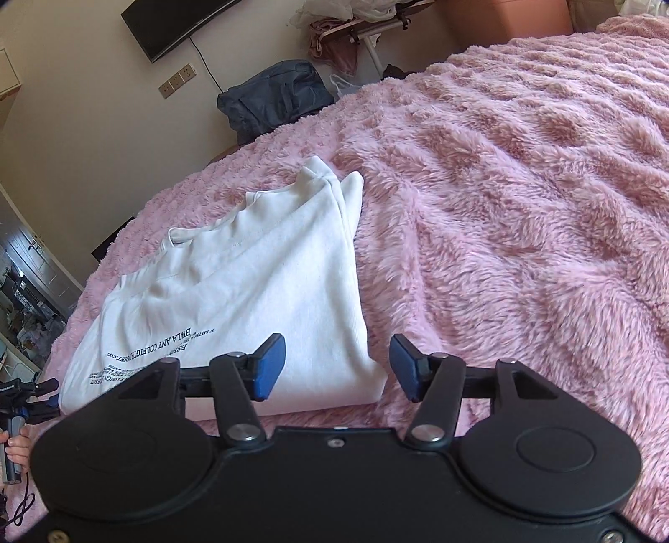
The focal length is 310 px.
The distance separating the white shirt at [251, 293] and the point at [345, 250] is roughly 9.7 cm.
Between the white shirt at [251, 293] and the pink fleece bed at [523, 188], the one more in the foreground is the pink fleece bed.
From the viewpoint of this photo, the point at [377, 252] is 24.1 cm away.
